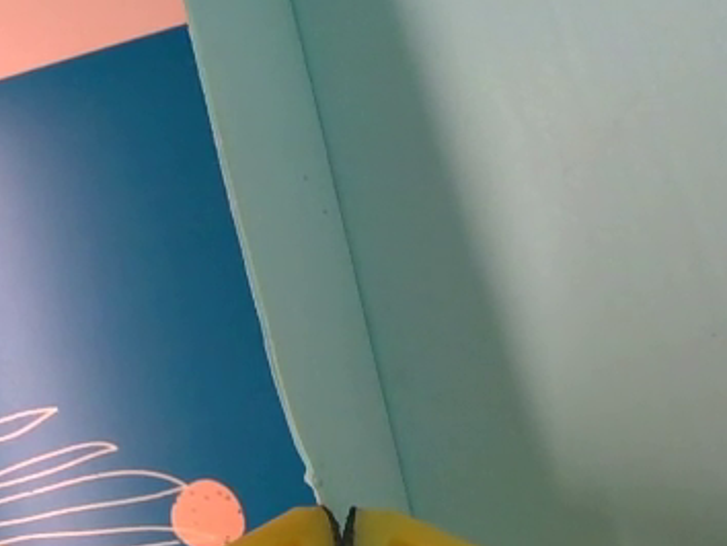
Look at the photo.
Has pixel (x=126, y=278) got more than 70 cm of space between it and the camera?
(A) Yes
(B) No
(B) No
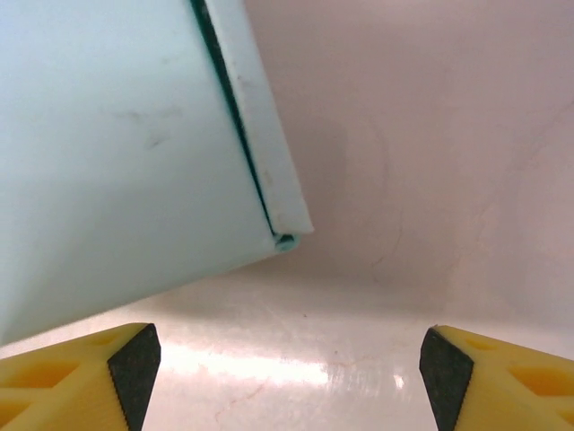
Has pixel (x=529, y=341) got more than 20 cm of space between it and the camera?
(A) Yes
(B) No
(B) No
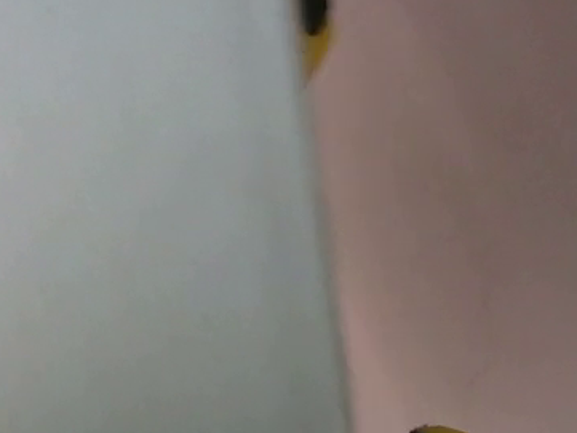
Has the box at (x=85, y=262) got more than 10 cm of space between it and the camera?
(A) No
(B) Yes
(A) No
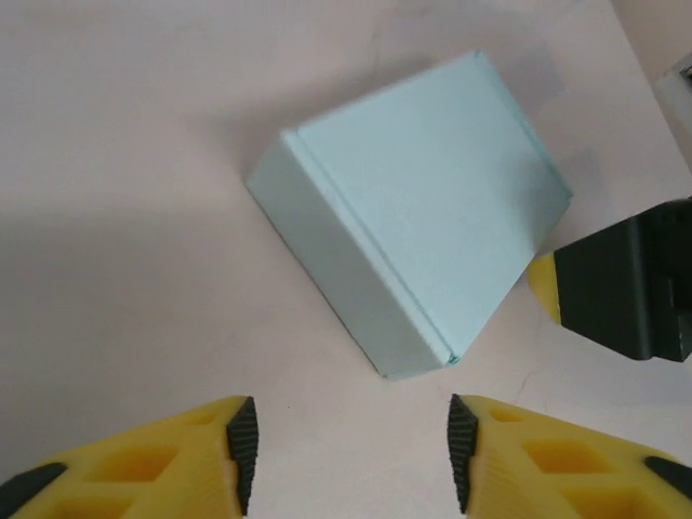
Has the box at (x=412, y=217) got more than 30 cm of space between it and the camera?
(A) No
(B) Yes
(A) No
